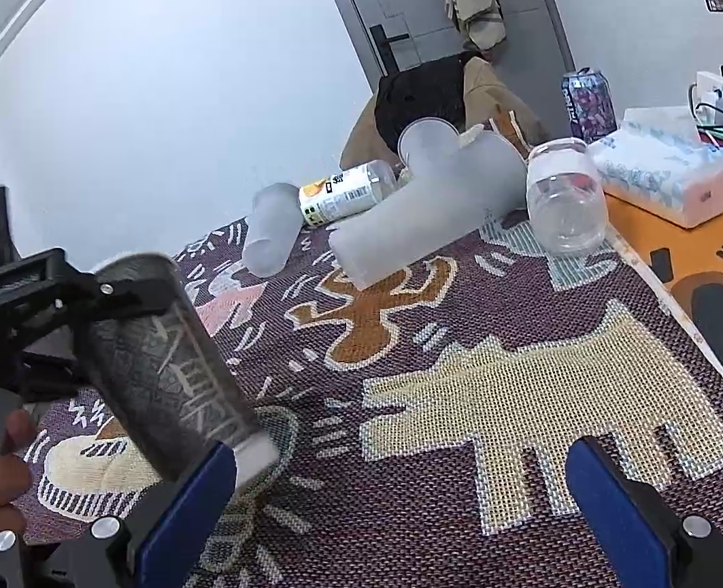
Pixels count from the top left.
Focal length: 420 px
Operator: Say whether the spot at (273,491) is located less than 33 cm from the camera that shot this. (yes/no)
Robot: yes
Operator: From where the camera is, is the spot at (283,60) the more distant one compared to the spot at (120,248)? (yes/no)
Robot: no
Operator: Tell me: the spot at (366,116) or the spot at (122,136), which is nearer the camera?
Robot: the spot at (366,116)
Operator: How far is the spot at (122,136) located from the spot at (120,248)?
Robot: about 66.1 cm
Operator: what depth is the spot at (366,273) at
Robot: about 36.5 cm
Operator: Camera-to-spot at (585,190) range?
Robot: about 26.9 cm
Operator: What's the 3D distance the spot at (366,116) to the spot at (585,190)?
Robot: about 97.8 cm
